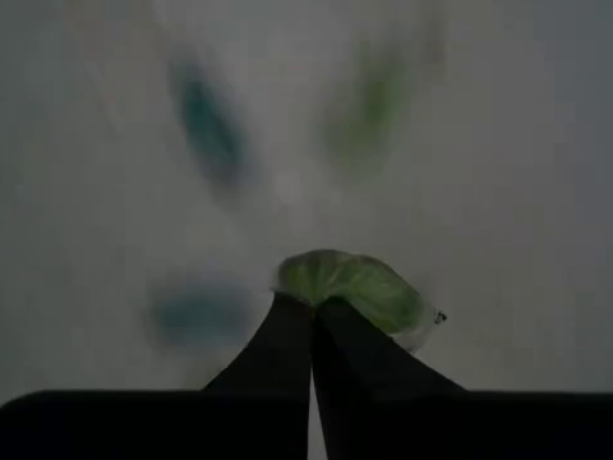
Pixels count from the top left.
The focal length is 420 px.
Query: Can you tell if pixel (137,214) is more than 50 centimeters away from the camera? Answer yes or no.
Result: no
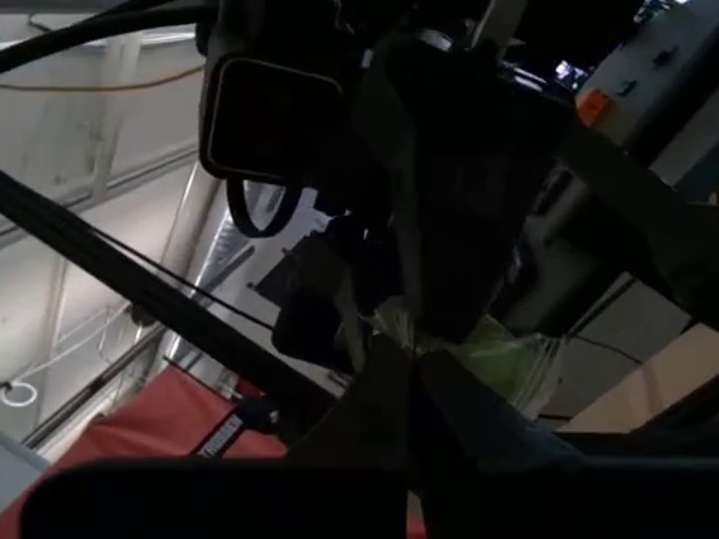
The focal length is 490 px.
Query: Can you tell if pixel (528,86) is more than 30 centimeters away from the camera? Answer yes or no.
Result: no
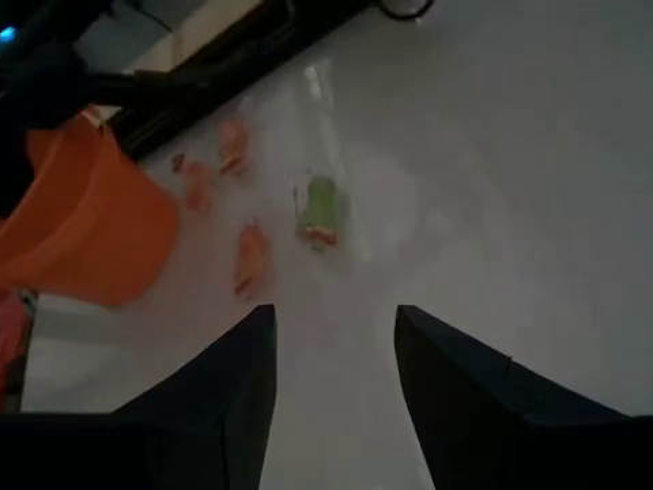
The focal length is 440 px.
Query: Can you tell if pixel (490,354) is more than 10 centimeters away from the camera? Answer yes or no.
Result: no
